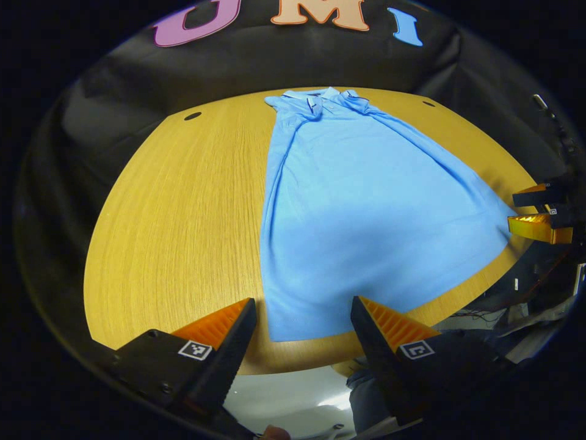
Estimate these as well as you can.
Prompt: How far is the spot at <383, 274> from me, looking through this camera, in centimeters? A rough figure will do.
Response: 15

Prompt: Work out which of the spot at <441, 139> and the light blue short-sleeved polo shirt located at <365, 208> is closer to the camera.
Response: light blue short-sleeved polo shirt located at <365, 208>

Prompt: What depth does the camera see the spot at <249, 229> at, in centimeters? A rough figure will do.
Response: 19

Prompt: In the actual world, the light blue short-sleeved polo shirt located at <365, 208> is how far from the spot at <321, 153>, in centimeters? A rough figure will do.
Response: 11

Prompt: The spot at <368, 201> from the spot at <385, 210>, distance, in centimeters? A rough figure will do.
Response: 2

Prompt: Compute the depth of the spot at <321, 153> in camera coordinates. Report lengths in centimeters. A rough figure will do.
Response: 25

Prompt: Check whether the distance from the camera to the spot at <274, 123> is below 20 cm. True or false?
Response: False

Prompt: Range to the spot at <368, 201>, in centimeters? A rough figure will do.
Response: 20

